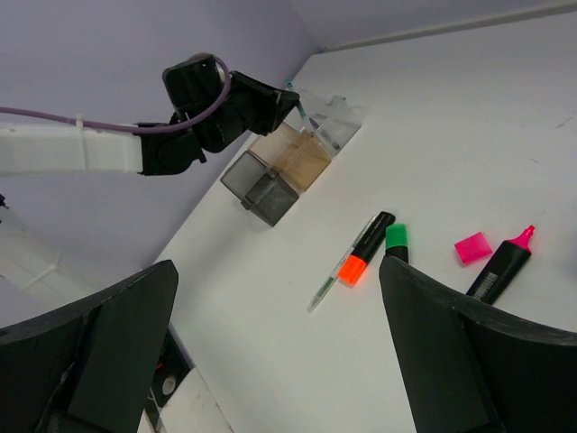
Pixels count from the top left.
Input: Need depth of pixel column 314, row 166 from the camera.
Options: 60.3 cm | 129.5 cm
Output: 60.3 cm
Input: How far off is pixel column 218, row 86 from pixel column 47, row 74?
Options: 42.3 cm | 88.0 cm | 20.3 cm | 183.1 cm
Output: 42.3 cm
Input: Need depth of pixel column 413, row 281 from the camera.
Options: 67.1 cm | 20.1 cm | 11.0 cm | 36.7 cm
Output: 11.0 cm
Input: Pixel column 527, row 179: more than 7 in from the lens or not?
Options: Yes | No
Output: Yes
